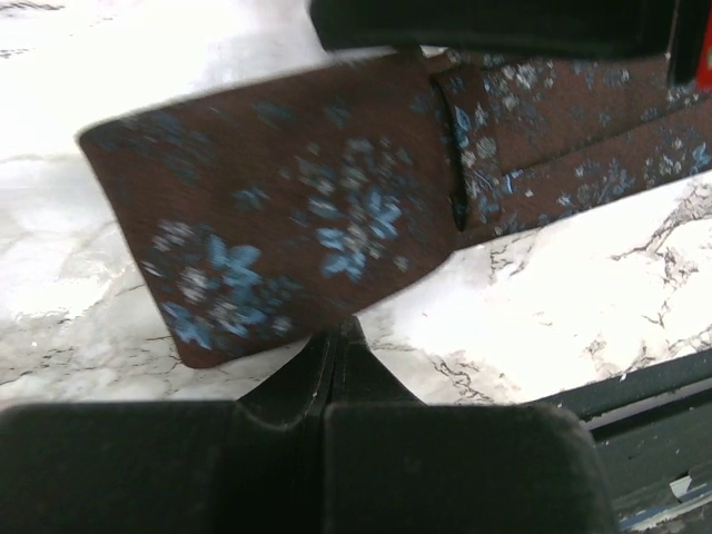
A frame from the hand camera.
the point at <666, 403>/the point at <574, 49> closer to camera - the point at <574, 49>
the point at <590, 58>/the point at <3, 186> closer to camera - the point at <590, 58>
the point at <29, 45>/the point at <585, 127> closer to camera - the point at <29, 45>
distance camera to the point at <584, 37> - 7 cm
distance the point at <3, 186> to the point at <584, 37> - 14 cm
